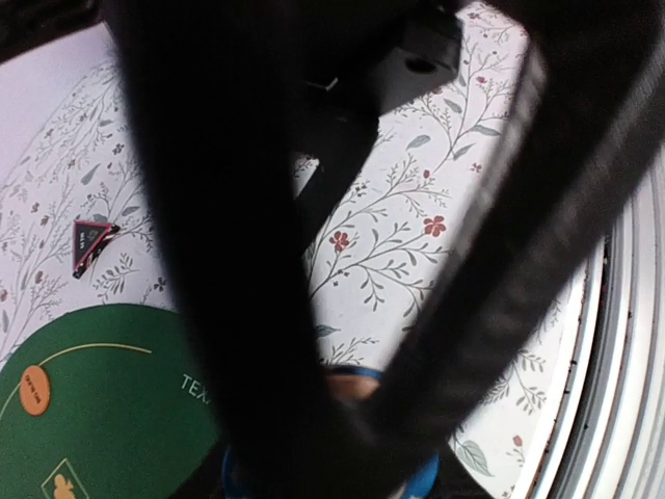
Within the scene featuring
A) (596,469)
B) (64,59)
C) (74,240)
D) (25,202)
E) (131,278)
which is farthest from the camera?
(64,59)

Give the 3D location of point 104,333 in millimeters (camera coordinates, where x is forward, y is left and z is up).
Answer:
(258, 194, -76)

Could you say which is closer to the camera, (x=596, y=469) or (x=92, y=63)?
(x=596, y=469)

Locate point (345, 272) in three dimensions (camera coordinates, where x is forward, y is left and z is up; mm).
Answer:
(256, -12, -20)

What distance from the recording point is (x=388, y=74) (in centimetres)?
8.7

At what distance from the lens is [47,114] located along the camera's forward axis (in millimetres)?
413

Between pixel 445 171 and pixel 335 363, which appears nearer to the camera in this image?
pixel 335 363

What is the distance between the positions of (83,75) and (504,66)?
624 millimetres

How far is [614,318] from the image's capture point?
212mm

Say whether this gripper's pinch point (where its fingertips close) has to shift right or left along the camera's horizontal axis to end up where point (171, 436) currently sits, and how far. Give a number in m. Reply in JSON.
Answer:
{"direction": "left", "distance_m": 0.116}

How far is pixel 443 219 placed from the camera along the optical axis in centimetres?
26.3

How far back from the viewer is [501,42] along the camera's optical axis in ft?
1.145

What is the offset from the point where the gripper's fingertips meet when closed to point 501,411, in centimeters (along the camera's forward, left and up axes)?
(10.7, -11.5, -6.0)

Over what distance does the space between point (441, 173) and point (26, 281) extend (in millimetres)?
443

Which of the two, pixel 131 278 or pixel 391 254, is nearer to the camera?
pixel 391 254

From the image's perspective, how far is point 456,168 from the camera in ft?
0.921

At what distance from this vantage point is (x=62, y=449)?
0.215 m

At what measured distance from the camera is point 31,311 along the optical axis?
278 millimetres

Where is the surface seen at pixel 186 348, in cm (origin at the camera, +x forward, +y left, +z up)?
(24.4, 10.7, -7.8)

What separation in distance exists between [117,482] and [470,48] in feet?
1.810

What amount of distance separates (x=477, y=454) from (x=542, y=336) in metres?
0.095

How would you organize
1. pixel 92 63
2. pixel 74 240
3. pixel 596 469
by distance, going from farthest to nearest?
pixel 92 63 → pixel 74 240 → pixel 596 469

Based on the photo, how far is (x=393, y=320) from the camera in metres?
0.237

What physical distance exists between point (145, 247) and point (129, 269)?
0.99 inches

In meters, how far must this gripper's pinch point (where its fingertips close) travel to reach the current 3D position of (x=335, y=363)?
0.140

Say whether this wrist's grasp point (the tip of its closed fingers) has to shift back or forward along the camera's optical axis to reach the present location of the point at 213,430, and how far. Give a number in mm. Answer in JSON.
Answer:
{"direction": "forward", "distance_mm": 123}

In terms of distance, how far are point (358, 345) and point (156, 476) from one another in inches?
7.27
